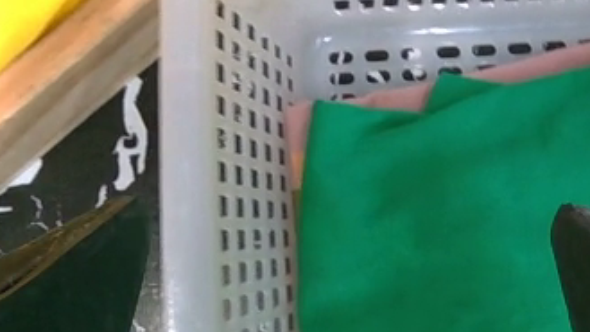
### If only the gripper can move, must it move right to line up with the green garment near (434, 295)? Return JSON.
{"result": true}

### Quick check: if the gripper pushes 2in straight ahead, do the fingertips go beyond the green garment near (434, 295)? Return JSON.
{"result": true}

